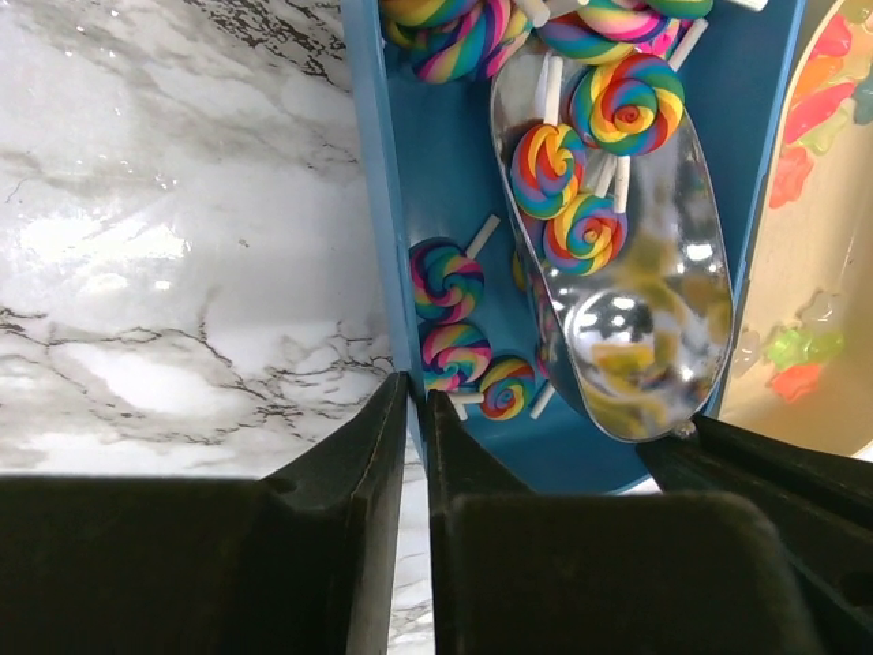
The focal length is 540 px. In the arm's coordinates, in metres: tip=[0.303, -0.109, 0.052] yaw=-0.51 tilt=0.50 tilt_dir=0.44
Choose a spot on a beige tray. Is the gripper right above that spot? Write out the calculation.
Beige tray: at (813, 244)
Spot straight below the gripper: (396, 359)
Gap right in the image ~ 0.175 m
Gap up in the image ~ 0.019 m
Image right, in the arm's axes = (cos(yaw), sin(yaw)) = (cos(-0.51), sin(-0.51)) = (0.873, -0.488)
Image up, in the arm's axes = (-sin(yaw), cos(yaw)) = (0.488, 0.873)
Move = gap right * image right + gap up * image up = 0.175 * (0.873, -0.488) + 0.019 * (0.488, 0.873) = (0.162, -0.069) m
Goal = tip + move = (0.303, -0.109) + (0.162, -0.069) = (0.465, -0.178) m
Length of the move = sqrt(0.162**2 + (-0.069)**2) = 0.176 m
Lined up (within 0.02 m)? 0.176 >= 0.02, so no
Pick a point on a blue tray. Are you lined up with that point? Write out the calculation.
Blue tray: at (426, 142)
Spot straight below the gripper: (396, 359)
Gap right in the image ~ 0.014 m
Gap up in the image ~ 0.064 m
Image right, in the arm's axes = (cos(yaw), sin(yaw)) = (cos(-0.51), sin(-0.51)) = (0.873, -0.488)
Image up, in the arm's axes = (-sin(yaw), cos(yaw)) = (0.488, 0.873)
Move = gap right * image right + gap up * image up = 0.014 * (0.873, -0.488) + 0.064 * (0.488, 0.873) = (0.043, 0.049) m
Goal = tip + move = (0.303, -0.109) + (0.043, 0.049) = (0.346, -0.060) m
Length of the move = sqrt(0.043**2 + 0.049**2) = 0.065 m
Lined up (within 0.02 m)? 0.065 >= 0.02, so no
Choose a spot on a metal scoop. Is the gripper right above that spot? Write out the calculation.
Metal scoop: at (634, 333)
Spot straight below the gripper: (396, 359)
Gap right in the image ~ 0.066 m
Gap up in the image ~ 0.013 m
Image right, in the arm's axes = (cos(yaw), sin(yaw)) = (cos(-0.51), sin(-0.51)) = (0.873, -0.488)
Image up, in the arm's axes = (-sin(yaw), cos(yaw)) = (0.488, 0.873)
Move = gap right * image right + gap up * image up = 0.066 * (0.873, -0.488) + 0.013 * (0.488, 0.873) = (0.064, -0.021) m
Goal = tip + move = (0.303, -0.109) + (0.064, -0.021) = (0.367, -0.130) m
Length of the move = sqrt(0.064**2 + (-0.021)**2) = 0.067 m
Lined up (within 0.02 m)? 0.067 >= 0.02, so no
